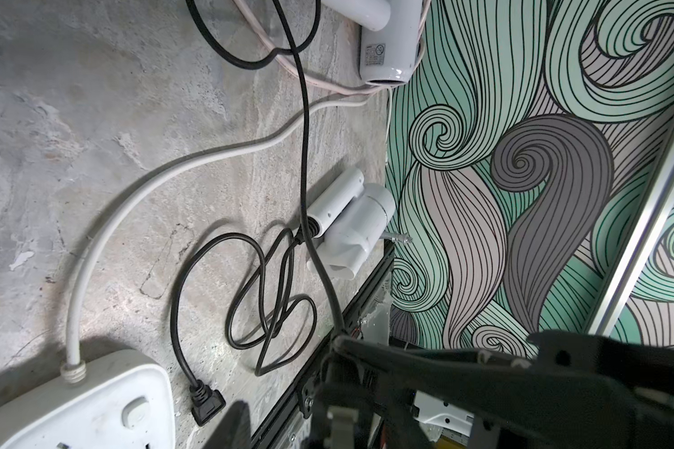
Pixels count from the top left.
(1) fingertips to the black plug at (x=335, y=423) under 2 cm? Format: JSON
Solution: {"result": true}
